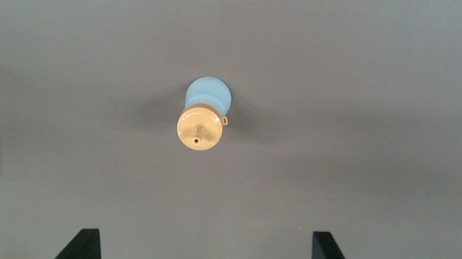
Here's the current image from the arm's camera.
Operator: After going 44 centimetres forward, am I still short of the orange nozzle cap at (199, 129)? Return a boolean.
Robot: False
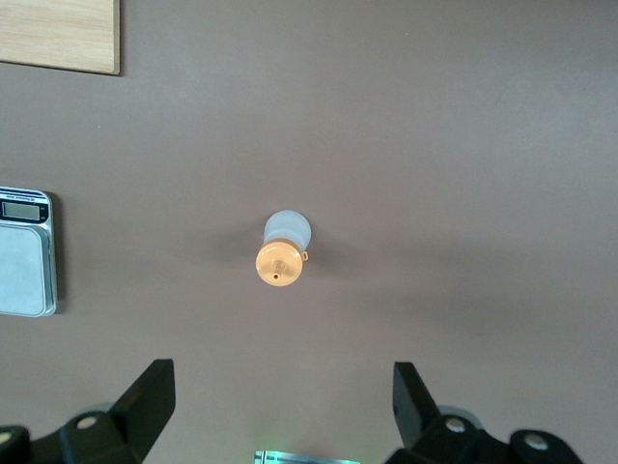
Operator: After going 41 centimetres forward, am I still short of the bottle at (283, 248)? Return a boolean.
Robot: False
